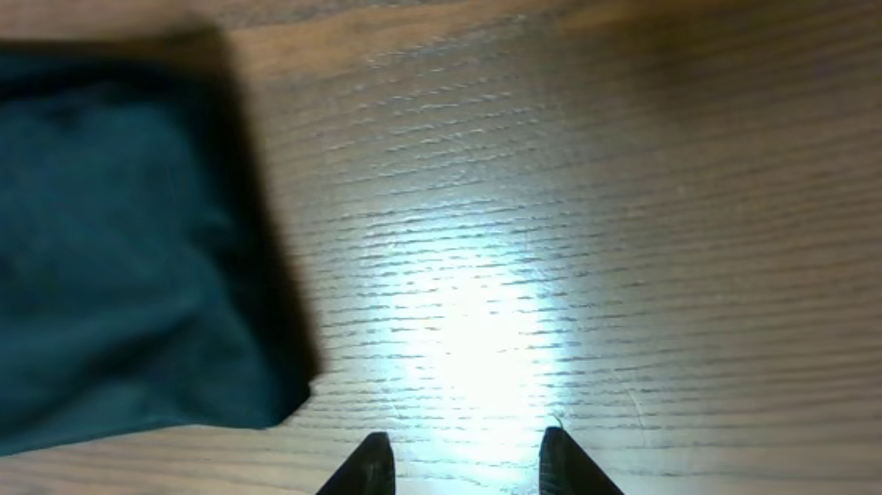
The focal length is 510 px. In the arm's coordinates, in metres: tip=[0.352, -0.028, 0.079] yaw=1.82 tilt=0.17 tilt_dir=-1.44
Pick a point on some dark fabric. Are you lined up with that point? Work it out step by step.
Dark fabric: at (131, 331)
Going straight down, the gripper lands at: (510, 280)
Gap right in the image: about -0.161 m
Gap up in the image: about -0.036 m
Image right, in the arm's axes = (cos(yaw), sin(yaw)) = (cos(1.82), sin(1.82)) = (-0.247, 0.969)
Image up, in the arm's axes = (-sin(yaw), cos(yaw)) = (-0.969, -0.247)
Move = gap right * image right + gap up * image up = -0.161 * (-0.247, 0.969) + (-0.036) * (-0.969, -0.247) = (0.075, -0.147) m
New position = tip + move = (0.352, -0.028) + (0.075, -0.147) = (0.427, -0.175) m
Length of the move = sqrt(0.075^2 + (-0.147)^2) = 0.165 m
Lined up (within 0.02 m)? 0.165 >= 0.02, so no
